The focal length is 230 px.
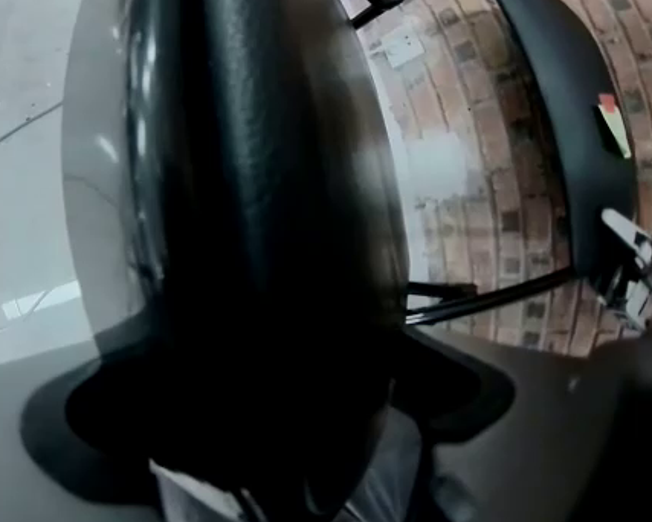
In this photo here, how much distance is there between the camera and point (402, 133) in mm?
490

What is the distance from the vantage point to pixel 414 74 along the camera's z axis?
40.8 cm

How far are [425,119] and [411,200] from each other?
0.620ft

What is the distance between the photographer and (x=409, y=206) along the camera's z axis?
55.6 cm

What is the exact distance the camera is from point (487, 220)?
454mm

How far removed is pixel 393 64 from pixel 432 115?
0.502 feet

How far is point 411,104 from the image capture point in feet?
1.466

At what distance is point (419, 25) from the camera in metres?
0.344

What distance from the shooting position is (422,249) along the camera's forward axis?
577mm

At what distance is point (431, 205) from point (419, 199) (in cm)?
3.2

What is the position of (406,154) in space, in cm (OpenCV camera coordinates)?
(19.8, -24.1, 50.7)

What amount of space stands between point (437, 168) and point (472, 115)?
13.4 centimetres

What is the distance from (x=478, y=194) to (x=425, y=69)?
11.37 inches

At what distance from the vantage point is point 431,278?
58.8cm

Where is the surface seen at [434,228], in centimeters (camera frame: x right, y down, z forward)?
(25.7, -7.1, 53.7)

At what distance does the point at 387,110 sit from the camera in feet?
1.586

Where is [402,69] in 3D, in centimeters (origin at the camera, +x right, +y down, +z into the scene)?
(19.6, -41.9, 41.6)
